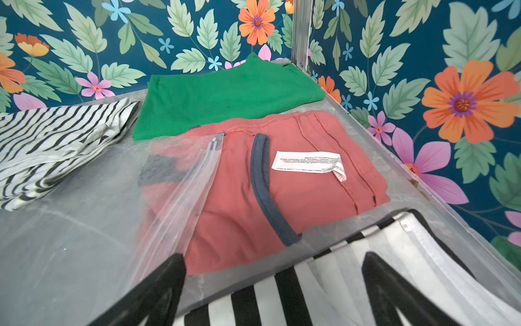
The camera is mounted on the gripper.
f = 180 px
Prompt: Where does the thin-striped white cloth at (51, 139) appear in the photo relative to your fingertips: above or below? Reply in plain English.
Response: The thin-striped white cloth at (51, 139) appears above the fingertips in the photo.

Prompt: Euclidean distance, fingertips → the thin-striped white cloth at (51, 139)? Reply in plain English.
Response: The fingertips are 42.7 cm from the thin-striped white cloth at (51, 139).

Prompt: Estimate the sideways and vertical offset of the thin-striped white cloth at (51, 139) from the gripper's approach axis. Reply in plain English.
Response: The in-plane displacement from the gripper axis to the thin-striped white cloth at (51, 139) amounts to 36.4 cm left and 2.2 cm down.

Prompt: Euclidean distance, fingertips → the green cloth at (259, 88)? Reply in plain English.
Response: The fingertips are 29.1 cm from the green cloth at (259, 88).

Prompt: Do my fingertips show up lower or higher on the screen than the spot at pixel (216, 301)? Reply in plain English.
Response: The fingertips are higher in the photo.

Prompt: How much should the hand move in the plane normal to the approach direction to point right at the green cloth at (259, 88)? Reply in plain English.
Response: In the gripper frame, pointing the fingers straight at the green cloth at (259, 88) calls for a shift of 1.7 cm left and 4.6 cm up.

